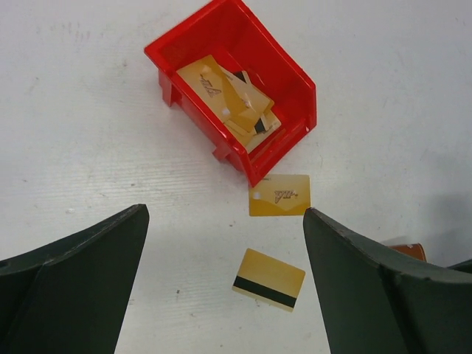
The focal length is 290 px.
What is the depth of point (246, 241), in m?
0.359
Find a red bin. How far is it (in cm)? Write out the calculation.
Location: (223, 29)
Opposite edges: (179, 23), (289, 149)
Apparent span = √((289 − 179)² + (149 − 23)²) = 167 px
Real span ≈ 18.0 cm
Distance from the camera = focal length × real span / apparent span = 290 × 18.0 / 167 = 31.3 cm
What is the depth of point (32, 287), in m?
0.067
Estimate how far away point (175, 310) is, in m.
0.330
